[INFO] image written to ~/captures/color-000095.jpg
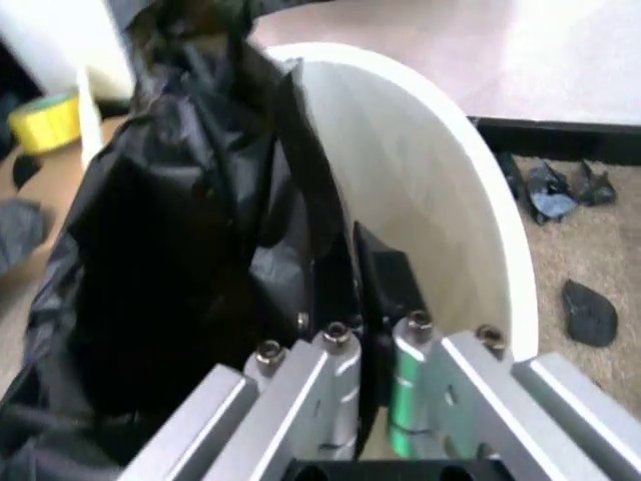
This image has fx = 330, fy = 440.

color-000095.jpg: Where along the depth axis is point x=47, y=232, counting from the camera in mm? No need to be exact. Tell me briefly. About 482 millimetres.
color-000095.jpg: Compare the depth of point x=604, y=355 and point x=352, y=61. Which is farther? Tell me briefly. Point x=604, y=355, by depth.
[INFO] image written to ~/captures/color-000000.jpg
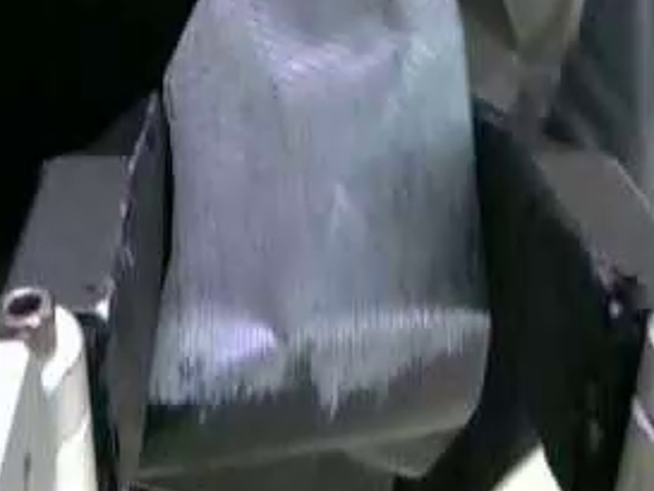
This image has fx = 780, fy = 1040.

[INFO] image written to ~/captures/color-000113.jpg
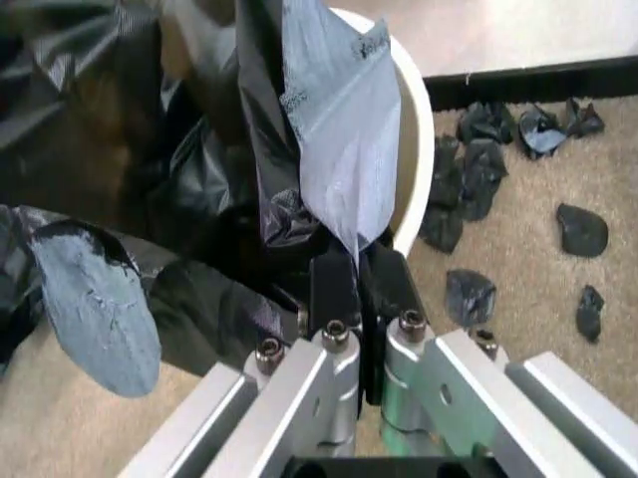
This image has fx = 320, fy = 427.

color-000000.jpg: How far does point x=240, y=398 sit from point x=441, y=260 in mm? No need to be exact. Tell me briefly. Straight line: 36 millimetres.
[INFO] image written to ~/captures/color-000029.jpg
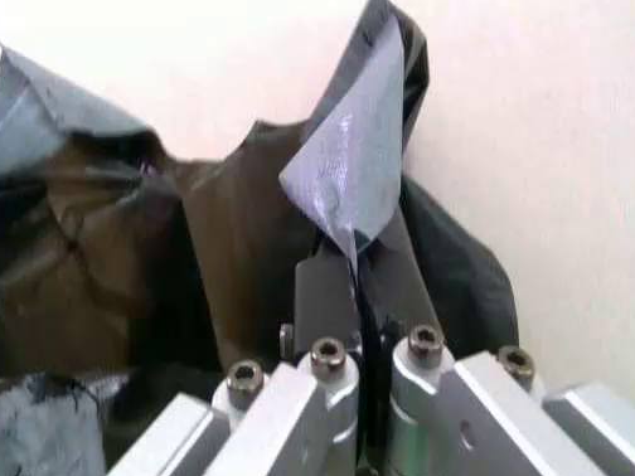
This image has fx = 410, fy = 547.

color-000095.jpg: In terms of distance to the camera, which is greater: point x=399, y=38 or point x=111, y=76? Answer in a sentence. It would be point x=111, y=76.
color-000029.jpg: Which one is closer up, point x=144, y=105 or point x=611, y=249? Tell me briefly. Closer: point x=611, y=249
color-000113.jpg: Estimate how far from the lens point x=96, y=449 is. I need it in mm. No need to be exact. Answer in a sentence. It's roughly 465 millimetres from the lens.
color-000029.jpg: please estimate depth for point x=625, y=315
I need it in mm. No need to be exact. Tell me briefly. Maybe 396 millimetres.
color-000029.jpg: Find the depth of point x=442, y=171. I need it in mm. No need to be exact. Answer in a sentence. I'd say 429 millimetres.
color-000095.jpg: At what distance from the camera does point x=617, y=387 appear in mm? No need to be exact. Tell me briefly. Close to 358 millimetres.
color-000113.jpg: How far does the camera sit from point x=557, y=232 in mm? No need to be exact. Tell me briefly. 440 millimetres or so.
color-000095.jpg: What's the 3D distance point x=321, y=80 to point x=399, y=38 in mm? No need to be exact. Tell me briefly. Somewhere around 220 millimetres.
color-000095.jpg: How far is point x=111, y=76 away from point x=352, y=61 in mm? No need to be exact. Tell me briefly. Around 509 millimetres, point to point.
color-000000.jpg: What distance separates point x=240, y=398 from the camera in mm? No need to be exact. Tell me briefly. Looks like 124 millimetres.
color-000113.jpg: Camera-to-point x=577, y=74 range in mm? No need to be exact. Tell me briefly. Maybe 480 millimetres.
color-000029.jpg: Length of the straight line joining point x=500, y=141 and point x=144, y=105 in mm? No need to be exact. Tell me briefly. Close to 431 millimetres.
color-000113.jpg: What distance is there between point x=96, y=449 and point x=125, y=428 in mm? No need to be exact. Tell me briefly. About 46 millimetres apart.
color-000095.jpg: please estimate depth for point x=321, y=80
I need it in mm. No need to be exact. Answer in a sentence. It's roughly 240 millimetres from the lens.
